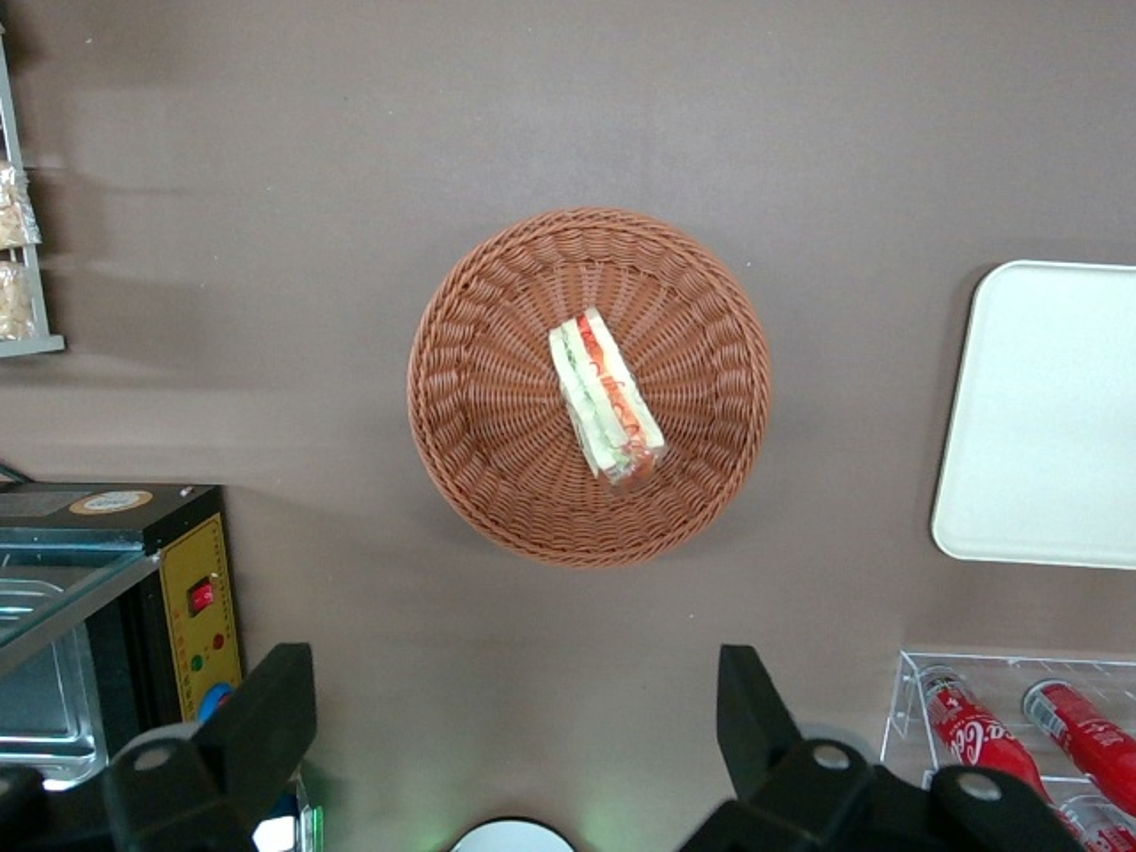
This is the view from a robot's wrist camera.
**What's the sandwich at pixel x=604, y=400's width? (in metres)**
0.053 metres

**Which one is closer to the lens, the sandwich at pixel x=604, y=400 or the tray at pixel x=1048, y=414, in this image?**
the sandwich

